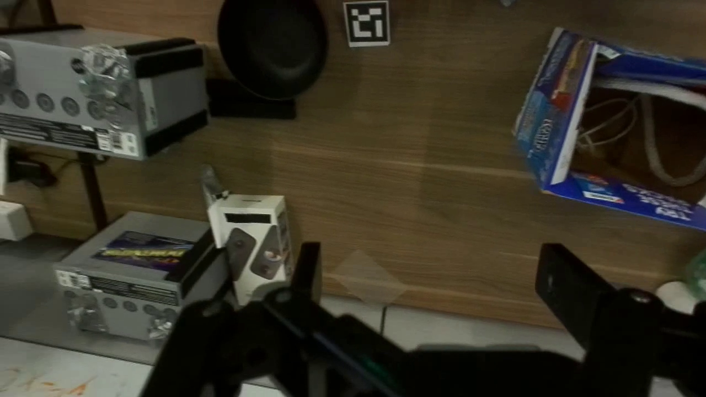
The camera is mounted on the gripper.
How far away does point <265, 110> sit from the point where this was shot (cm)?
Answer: 71.2
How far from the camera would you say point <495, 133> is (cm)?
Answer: 66.6
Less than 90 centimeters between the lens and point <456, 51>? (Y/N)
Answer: Y.
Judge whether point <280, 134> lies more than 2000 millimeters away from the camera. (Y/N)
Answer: N.
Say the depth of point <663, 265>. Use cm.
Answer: 72.1
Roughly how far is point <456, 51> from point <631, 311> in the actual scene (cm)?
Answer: 58.4
